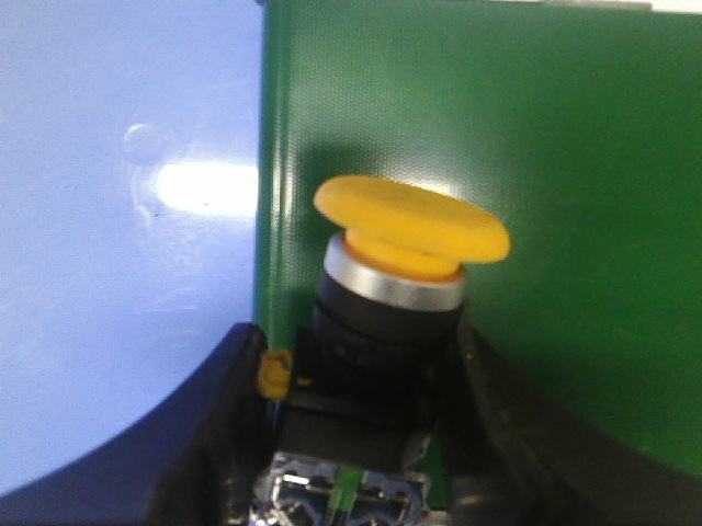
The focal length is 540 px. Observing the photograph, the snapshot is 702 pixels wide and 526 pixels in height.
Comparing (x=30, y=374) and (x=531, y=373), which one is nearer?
(x=531, y=373)

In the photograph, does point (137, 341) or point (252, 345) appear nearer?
point (252, 345)

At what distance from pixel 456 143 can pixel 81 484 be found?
0.416 ft

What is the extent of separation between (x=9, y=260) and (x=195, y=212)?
78mm

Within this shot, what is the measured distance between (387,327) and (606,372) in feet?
0.309

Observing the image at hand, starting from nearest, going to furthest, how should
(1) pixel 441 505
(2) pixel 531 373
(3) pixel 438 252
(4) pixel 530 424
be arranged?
(4) pixel 530 424 < (3) pixel 438 252 < (1) pixel 441 505 < (2) pixel 531 373

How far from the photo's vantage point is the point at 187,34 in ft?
0.711

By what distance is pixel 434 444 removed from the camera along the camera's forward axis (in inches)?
5.66

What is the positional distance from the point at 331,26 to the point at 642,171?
10.1 cm

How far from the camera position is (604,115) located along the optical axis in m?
0.159

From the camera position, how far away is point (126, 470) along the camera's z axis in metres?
0.068

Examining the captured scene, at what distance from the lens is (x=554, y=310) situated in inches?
6.42

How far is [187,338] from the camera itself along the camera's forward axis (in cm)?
22.6

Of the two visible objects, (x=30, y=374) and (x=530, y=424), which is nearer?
(x=530, y=424)

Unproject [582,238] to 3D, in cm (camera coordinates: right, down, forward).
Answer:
(6.9, 0.0, 16.2)

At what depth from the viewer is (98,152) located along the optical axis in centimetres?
21.9

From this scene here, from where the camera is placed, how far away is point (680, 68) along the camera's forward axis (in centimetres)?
16.0

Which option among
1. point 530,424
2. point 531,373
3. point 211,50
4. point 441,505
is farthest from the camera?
point 211,50

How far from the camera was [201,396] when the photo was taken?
0.089 m

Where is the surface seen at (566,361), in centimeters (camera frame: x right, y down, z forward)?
(6.5, 3.7, 16.4)

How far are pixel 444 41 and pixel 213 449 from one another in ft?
0.410

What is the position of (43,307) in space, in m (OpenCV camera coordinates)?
(-0.127, 0.028, 0.223)
